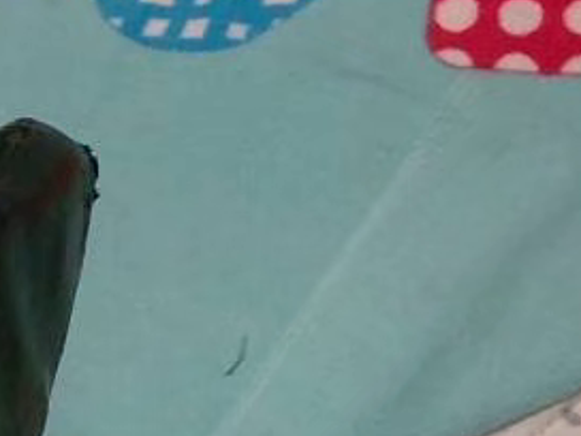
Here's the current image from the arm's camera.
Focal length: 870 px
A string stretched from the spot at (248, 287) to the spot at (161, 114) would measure 0.10m.
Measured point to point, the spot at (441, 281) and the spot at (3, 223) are 0.27m apart.
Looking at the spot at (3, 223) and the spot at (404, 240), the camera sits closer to the spot at (3, 223).
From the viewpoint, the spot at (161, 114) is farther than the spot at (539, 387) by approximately 0.08m.
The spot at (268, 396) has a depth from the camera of 0.33m.
